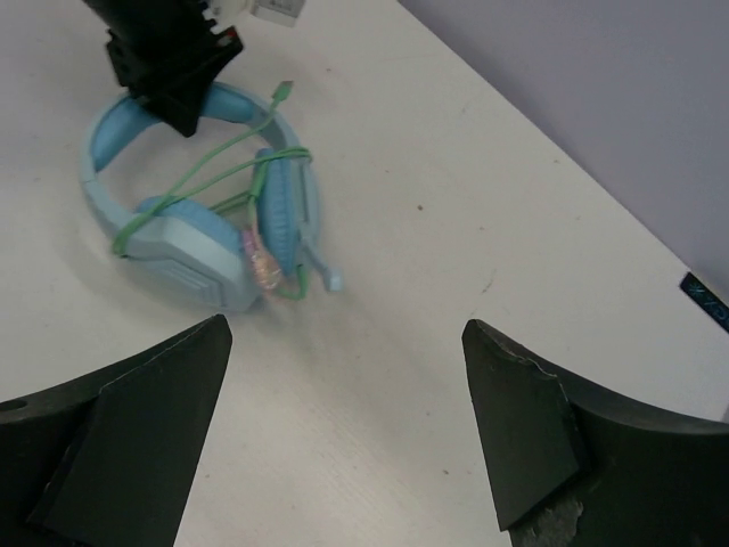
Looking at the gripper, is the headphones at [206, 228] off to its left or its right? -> left
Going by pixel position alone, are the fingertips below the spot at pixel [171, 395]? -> no
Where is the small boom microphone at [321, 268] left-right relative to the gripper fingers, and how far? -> left: 0.031 metres
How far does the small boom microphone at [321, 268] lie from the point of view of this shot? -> roughly 0.373 metres
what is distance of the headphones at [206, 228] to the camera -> roughly 0.331 metres
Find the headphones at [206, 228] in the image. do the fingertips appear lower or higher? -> lower
